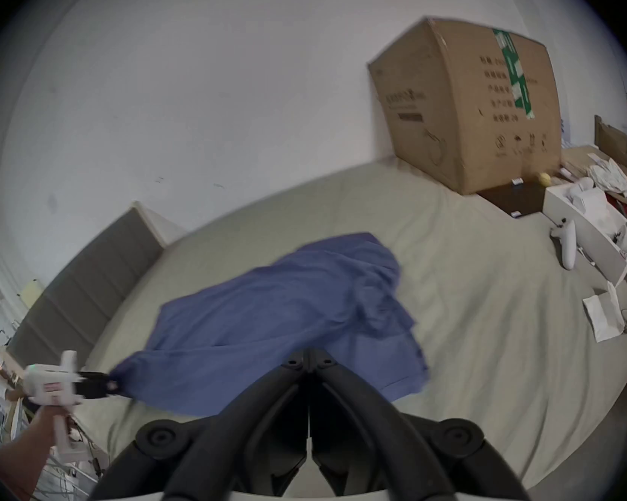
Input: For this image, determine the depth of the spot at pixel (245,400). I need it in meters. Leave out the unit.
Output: 0.060
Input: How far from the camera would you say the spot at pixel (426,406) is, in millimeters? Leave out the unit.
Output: 178
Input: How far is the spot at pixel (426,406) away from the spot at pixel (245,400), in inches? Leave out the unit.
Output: 9.0
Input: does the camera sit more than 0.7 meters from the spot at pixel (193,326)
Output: No.
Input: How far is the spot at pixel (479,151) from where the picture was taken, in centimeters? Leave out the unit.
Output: 41.7
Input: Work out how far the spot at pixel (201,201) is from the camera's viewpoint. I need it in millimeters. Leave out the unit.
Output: 1096
